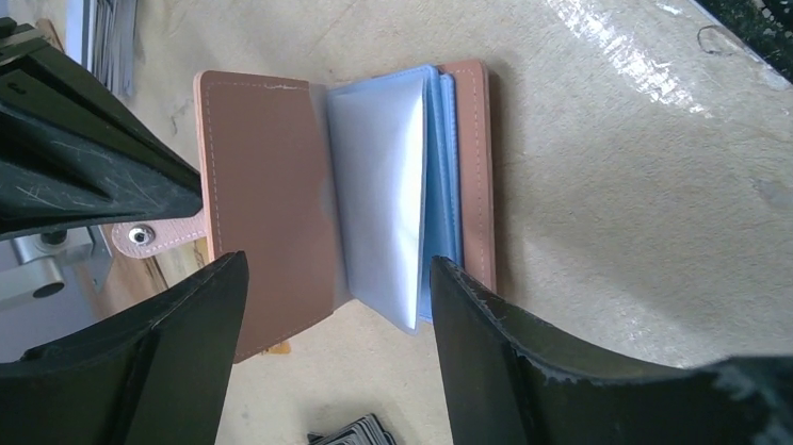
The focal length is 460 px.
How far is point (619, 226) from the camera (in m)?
0.141
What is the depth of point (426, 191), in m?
0.166
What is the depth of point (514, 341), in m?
0.081
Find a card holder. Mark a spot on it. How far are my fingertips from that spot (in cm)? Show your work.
Where the fingertips would meet: pixel (337, 268), depth ~ 14.8 cm
Card holder: pixel (346, 170), depth ~ 19.3 cm
Ahead = object depth - fingertip depth = 19.3 - 14.8 = 4.5 cm
Right of the fingertips ~ 0.2 cm
Down from the fingertips ~ -3.4 cm
Distance = sqrt(ahead**2 + right**2 + down**2) = sqrt(4.5**2 + 0.2**2 + (-3.4)**2) = 5.6 cm
